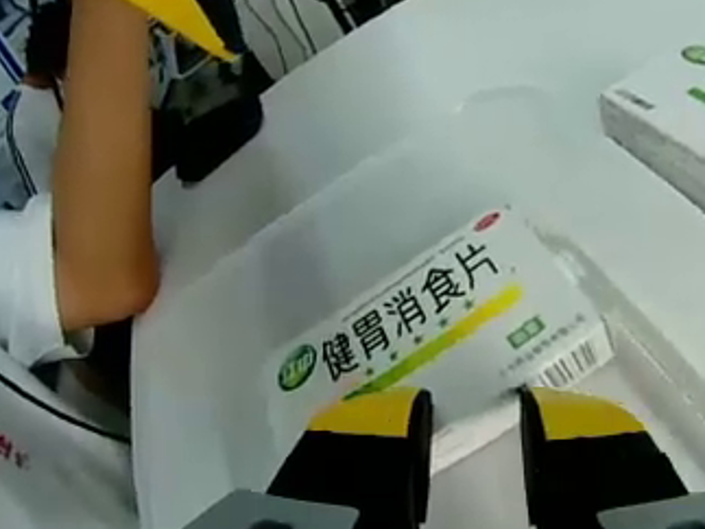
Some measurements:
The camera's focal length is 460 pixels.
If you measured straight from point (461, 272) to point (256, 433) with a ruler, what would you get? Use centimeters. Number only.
12.8

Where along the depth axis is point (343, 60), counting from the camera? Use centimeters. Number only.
38.2

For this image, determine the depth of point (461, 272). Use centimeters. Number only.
15.2

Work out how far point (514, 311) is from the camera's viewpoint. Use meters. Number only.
0.134

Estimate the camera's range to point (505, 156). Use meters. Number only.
0.216

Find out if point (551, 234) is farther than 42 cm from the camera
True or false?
false

